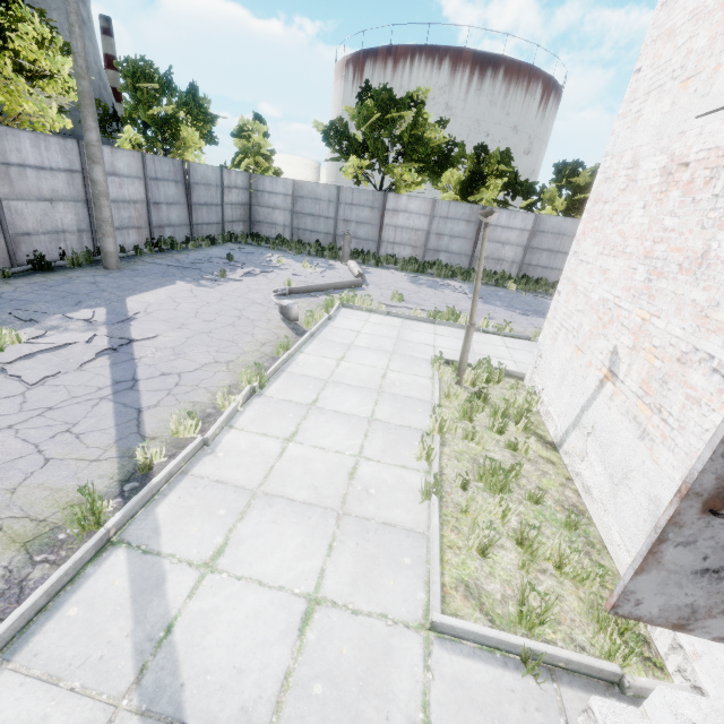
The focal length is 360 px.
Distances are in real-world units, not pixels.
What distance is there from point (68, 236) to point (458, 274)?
17.2 m

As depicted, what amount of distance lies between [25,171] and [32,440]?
34.4ft

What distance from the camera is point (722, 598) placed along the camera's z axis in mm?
1938

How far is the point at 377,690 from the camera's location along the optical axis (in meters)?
2.63

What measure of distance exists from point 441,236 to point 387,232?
10.9 feet

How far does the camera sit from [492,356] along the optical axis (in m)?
9.21

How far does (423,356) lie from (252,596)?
6367mm

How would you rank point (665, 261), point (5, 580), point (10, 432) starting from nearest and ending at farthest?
point (5, 580), point (665, 261), point (10, 432)

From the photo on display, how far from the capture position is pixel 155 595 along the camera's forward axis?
3.02 meters

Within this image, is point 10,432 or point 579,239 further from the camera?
point 579,239

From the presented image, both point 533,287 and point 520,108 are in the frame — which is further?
point 520,108

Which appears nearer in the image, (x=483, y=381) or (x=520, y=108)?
(x=483, y=381)

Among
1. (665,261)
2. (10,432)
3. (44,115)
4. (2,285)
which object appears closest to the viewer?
(665,261)

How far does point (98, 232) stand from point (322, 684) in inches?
537

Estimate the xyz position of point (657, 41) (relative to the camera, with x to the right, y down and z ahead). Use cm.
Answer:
(425, -461, 520)

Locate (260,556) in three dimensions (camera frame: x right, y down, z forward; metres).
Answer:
(-0.97, 1.86, 3.47)

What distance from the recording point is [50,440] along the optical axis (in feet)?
14.8

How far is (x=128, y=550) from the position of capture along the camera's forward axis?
335cm

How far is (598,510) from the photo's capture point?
4387 mm

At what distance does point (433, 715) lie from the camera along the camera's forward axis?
2545 mm

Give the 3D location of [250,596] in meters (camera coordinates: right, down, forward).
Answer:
(-0.96, 2.02, 3.11)

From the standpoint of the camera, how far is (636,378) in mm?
4176

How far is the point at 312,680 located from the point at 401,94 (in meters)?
89.4
